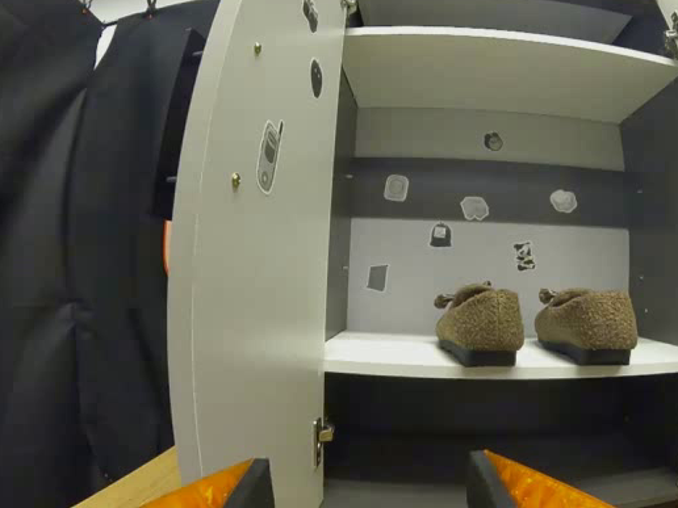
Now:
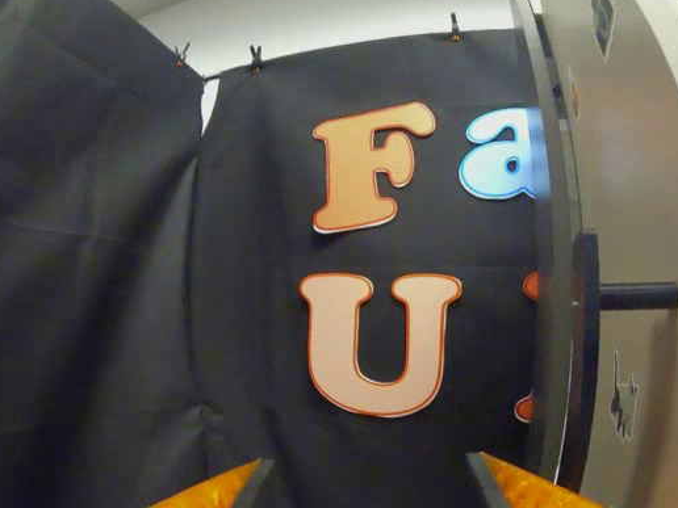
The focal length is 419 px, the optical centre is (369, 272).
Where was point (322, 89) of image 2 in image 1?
[200, 33]
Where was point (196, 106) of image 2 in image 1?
[93, 47]
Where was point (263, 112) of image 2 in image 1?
[148, 51]
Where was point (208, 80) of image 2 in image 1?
[107, 26]
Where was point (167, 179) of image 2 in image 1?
[59, 104]
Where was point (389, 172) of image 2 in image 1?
hidden
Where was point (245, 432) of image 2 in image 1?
[110, 330]
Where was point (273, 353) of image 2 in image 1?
[138, 259]
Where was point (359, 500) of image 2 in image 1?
hidden
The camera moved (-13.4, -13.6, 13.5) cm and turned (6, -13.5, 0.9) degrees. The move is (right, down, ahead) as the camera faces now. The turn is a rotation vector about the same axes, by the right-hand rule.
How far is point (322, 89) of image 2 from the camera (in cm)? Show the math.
In image 1: (200, 33)
Lens distortion: too large to triangulate
Depth: about 94.7 cm
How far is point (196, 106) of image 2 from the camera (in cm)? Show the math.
In image 1: (93, 47)
Lens distortion: too large to triangulate
Depth: about 96.1 cm
